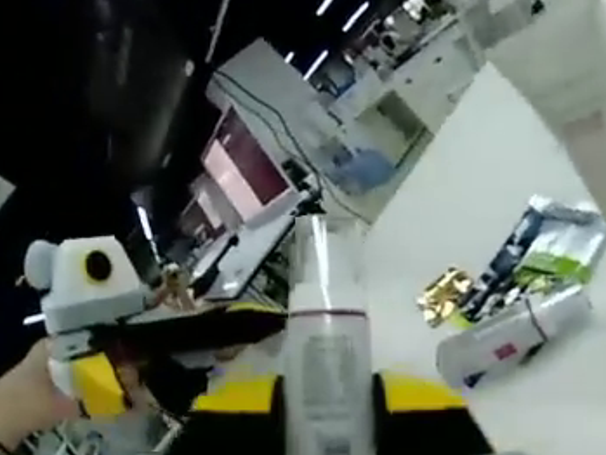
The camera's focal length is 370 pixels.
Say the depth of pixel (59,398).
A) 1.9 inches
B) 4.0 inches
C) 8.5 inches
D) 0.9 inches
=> C) 8.5 inches
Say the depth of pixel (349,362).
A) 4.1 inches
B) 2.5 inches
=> A) 4.1 inches
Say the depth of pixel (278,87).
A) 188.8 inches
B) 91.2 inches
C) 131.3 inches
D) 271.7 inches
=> A) 188.8 inches
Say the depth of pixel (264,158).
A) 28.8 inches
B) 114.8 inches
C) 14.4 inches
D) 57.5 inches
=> A) 28.8 inches
